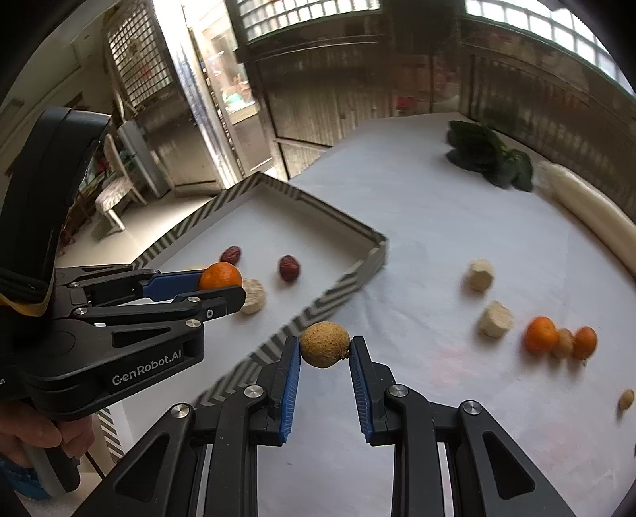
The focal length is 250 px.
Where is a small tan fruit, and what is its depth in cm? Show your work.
Location: (325, 340)
Opposite edges: (314, 323), (334, 363)
Size in pixels = √((334 − 314)² + (363 − 323)²) = 45 px
Physical size ≈ 2.2 cm
Distance = focal length × physical size / size in pixels = 250 × 2.2 / 45 = 12.2 cm
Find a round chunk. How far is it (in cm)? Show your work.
Location: (254, 293)
Opposite edges: (252, 313), (255, 279)
Size in pixels = √((255 − 252)² + (313 − 279)²) = 34 px
Physical size ≈ 3.1 cm
Distance = focal length × physical size / size in pixels = 250 × 3.1 / 34 = 22.8 cm
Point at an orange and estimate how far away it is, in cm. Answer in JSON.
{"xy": [222, 273], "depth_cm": 15.5}
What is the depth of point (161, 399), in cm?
17.8
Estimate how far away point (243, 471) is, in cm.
4.5
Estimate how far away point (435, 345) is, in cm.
17.7
